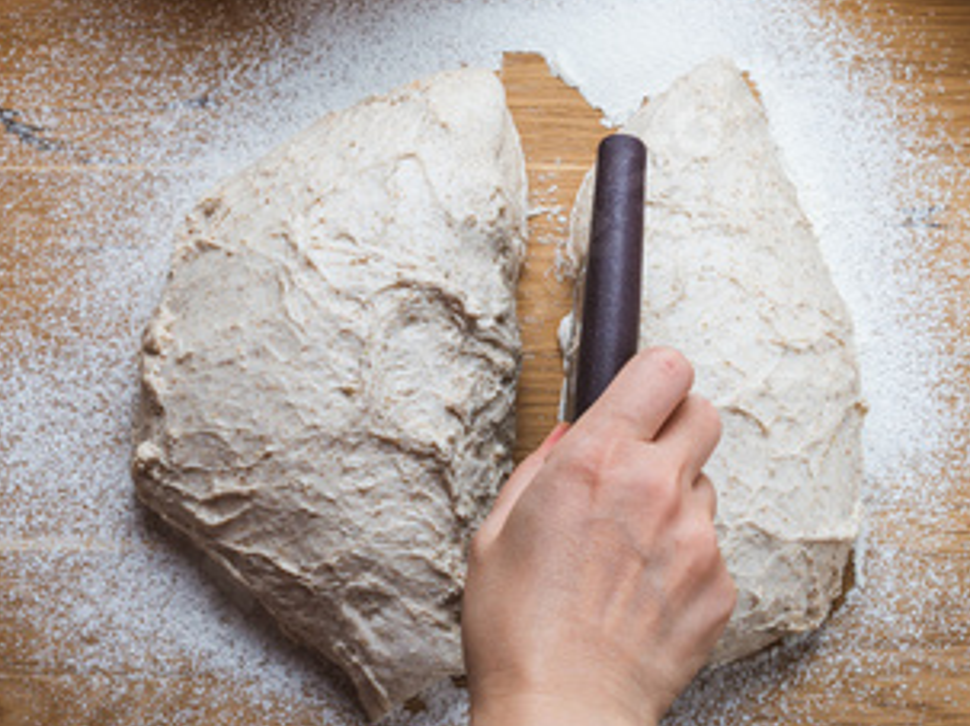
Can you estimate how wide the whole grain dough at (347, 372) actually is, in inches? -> Maybe 5.5 inches.
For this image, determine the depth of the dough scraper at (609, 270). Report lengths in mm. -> Its depth is about 537 millimeters.
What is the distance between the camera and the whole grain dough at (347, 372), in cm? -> The depth is 56.4 centimeters.
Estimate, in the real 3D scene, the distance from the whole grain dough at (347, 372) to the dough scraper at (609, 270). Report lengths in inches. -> Around 4.3 inches.
